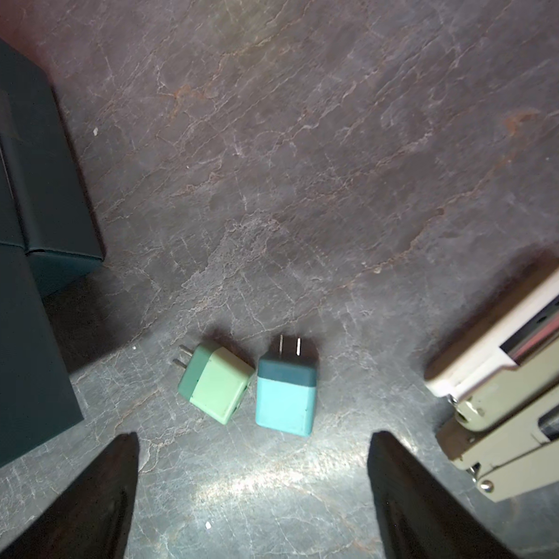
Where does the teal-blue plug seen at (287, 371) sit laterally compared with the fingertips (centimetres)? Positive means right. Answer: 2.5
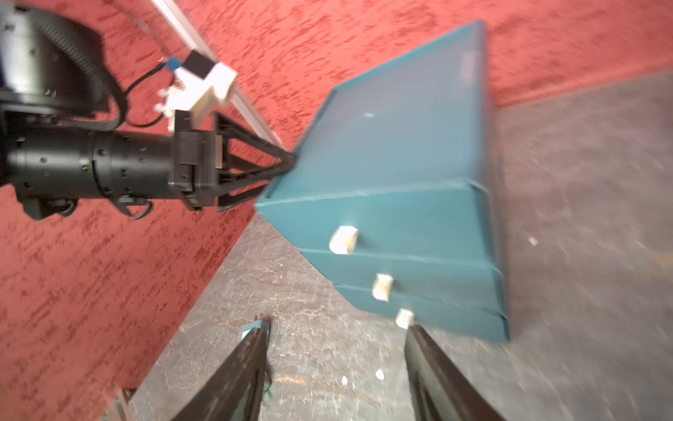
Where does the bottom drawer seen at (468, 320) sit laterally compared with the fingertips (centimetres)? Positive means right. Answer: 13.1
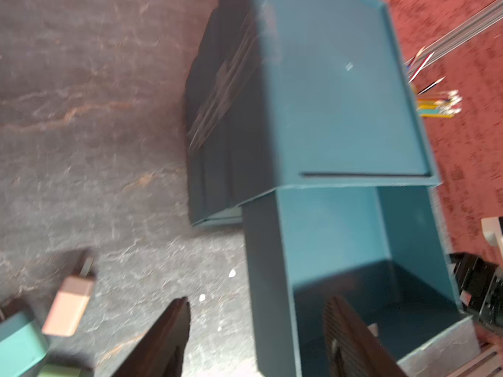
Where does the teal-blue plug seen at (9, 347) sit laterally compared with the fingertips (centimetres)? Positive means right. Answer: -21.3
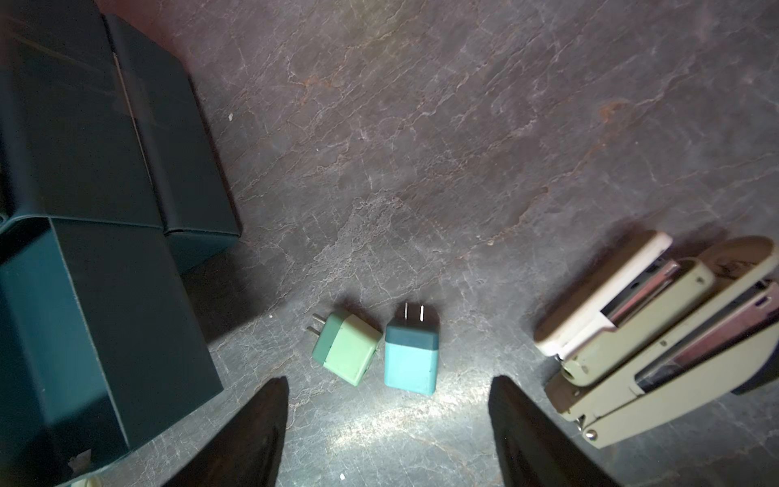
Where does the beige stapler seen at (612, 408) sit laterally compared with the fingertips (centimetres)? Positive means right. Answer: 14.4
